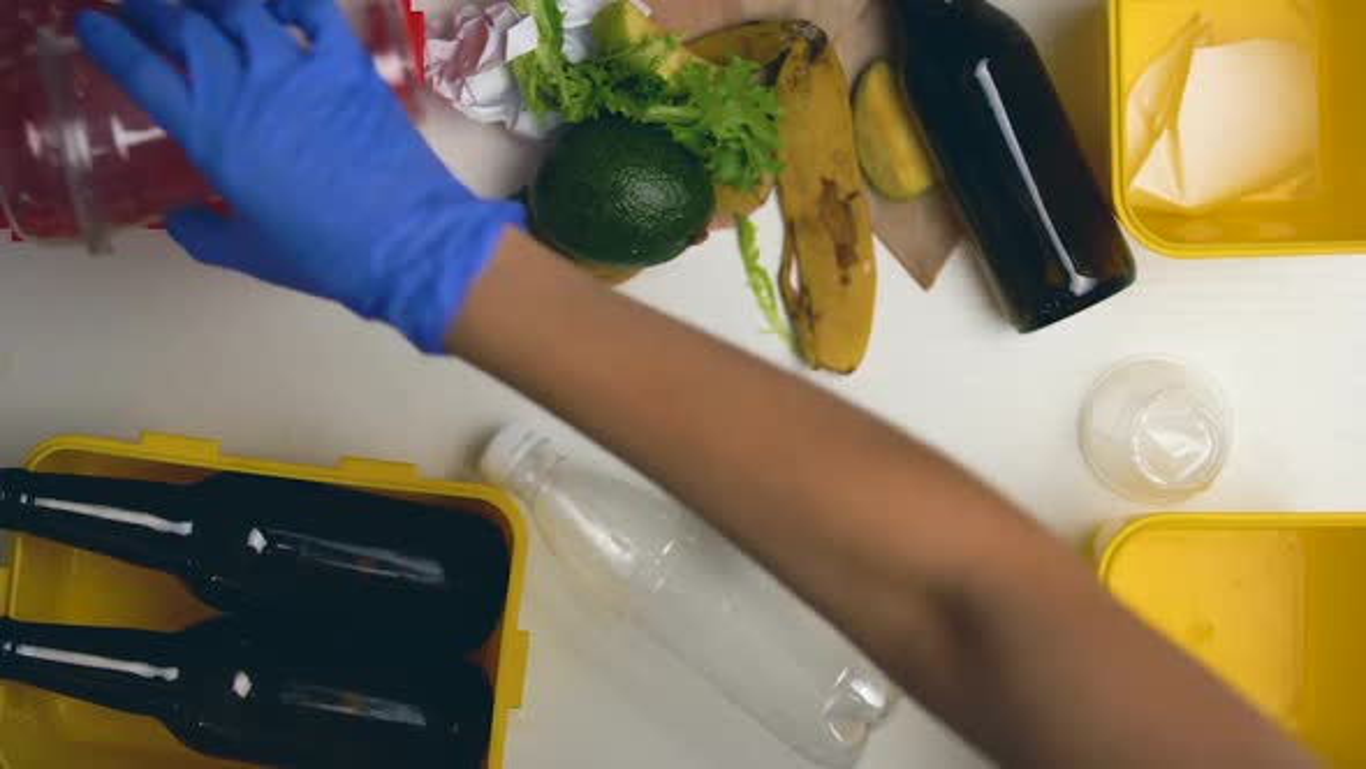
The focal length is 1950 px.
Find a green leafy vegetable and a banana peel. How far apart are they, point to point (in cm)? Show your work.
Green leafy vegetable: pixel (760, 279), depth ≈ 102.0 cm
Banana peel: pixel (825, 209), depth ≈ 101.6 cm
Difference in the image plane ≈ 4.9 cm
Depth difference = 102.0 - 101.6 = 0.4 cm
Distance = √(difference in the image plane² + depth difference²) = √(4.9² + 0.4²) = 4.9 cm
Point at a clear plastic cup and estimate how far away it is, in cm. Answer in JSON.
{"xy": [1156, 431], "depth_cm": 102.2}
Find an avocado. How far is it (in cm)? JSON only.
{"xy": [621, 195], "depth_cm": 94.7}
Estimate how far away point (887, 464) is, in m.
0.74
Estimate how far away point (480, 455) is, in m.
1.02
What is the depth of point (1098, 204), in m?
0.99
